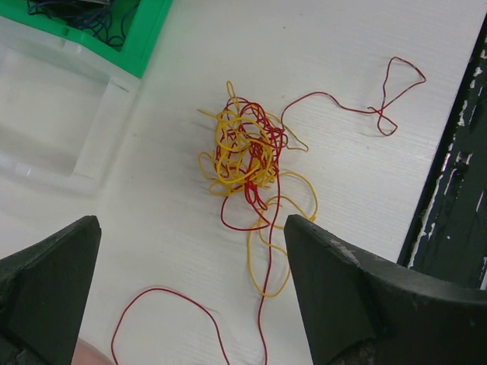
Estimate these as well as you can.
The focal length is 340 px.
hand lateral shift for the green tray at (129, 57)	5.8 cm to the left
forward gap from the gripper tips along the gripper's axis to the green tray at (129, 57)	20.4 cm
